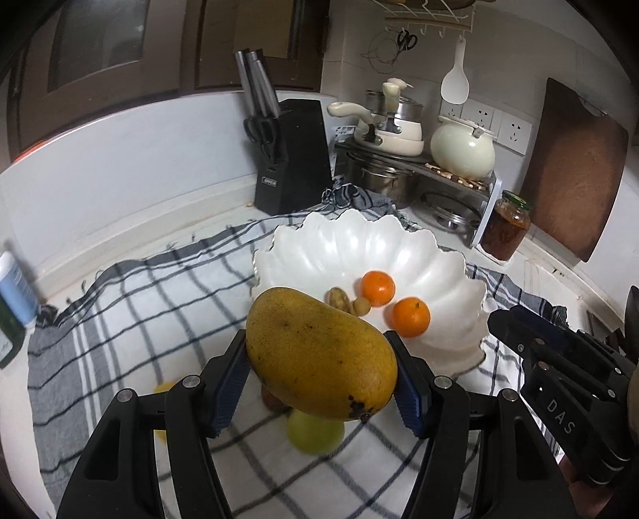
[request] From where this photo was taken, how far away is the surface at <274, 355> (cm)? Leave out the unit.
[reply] 9.1
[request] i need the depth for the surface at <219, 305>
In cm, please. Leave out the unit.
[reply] 29.3
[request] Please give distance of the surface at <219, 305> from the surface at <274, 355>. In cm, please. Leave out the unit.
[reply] 22.9
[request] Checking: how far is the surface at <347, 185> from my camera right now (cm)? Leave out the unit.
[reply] 51.6
